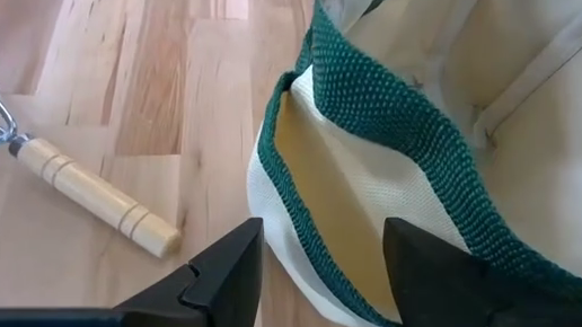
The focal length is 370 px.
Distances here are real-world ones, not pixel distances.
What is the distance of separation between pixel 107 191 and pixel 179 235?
0.044m

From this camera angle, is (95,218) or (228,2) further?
(228,2)

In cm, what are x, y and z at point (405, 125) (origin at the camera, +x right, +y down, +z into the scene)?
(2.8, -0.9, 9.1)

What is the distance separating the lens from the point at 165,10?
0.285 meters

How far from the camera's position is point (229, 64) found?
26.5 cm

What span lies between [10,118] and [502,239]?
0.240 metres

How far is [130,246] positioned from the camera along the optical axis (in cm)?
19.4

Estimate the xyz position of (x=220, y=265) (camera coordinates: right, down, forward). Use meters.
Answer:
(-0.014, 0.021, 0.073)

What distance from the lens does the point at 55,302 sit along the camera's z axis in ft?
0.580

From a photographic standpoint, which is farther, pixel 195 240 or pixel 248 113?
pixel 248 113

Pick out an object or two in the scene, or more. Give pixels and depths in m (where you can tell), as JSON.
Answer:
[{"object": "side pocket", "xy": [325, 197]}, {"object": "wooden-handled rake", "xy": [55, 175], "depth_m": 0.189}]

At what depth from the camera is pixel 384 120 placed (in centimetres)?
9.3

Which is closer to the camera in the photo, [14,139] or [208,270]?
[208,270]

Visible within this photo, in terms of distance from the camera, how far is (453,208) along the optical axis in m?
0.086

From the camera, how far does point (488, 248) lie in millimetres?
79

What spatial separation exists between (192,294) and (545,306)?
0.193 feet

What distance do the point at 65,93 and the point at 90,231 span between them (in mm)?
100

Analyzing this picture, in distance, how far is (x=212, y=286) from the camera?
0.065 meters
